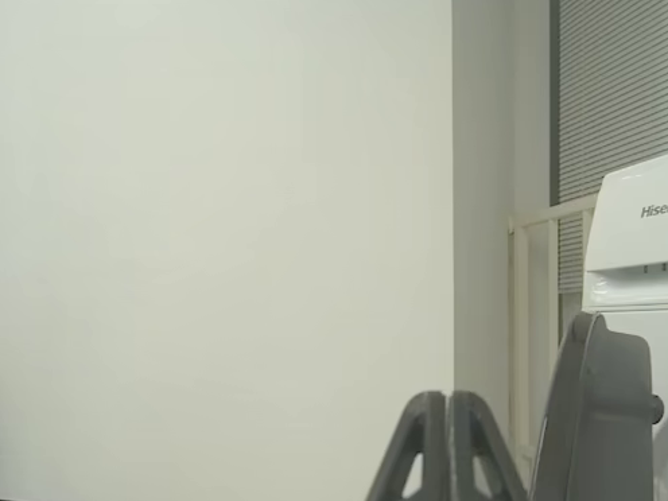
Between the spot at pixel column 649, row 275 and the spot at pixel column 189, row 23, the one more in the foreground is the spot at pixel column 649, row 275.
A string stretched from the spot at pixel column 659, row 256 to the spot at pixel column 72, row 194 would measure 2.20 meters.
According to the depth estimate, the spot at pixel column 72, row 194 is 2.41 meters from the camera.
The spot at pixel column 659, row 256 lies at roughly 0.55 meters from the camera.
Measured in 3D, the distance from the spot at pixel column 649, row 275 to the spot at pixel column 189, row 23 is 1.94 meters.
